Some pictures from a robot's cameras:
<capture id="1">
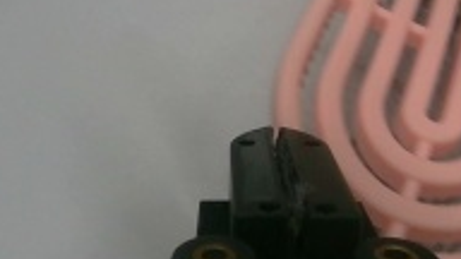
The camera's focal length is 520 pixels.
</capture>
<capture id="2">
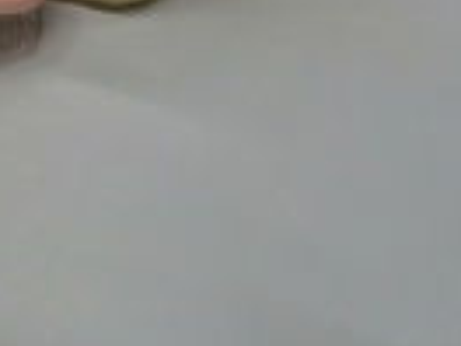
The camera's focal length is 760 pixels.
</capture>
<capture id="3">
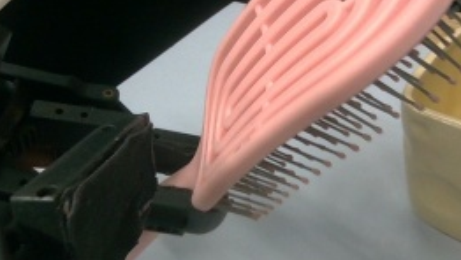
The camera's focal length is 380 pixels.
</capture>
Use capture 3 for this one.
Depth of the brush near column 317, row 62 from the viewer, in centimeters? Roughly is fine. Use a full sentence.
Looking through the camera, the brush near column 317, row 62 is about 9 cm away.

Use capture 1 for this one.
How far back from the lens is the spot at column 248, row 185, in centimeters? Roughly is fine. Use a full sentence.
The spot at column 248, row 185 sits 8 cm from the camera.

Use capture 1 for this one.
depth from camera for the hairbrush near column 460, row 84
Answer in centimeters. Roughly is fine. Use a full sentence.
Judging by eye, the hairbrush near column 460, row 84 is 12 cm from the camera.

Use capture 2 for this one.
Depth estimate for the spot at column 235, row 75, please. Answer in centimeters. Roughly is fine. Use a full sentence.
The camera sees the spot at column 235, row 75 at a depth of 28 cm.

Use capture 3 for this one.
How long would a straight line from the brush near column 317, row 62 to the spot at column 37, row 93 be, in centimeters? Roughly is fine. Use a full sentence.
Measured point to point, the brush near column 317, row 62 and the spot at column 37, row 93 are 13 cm apart.

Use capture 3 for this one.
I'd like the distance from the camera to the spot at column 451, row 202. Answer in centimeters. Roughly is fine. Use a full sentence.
The distance from the camera to the spot at column 451, row 202 is 20 cm.

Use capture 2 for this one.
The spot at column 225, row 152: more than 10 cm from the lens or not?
Yes.

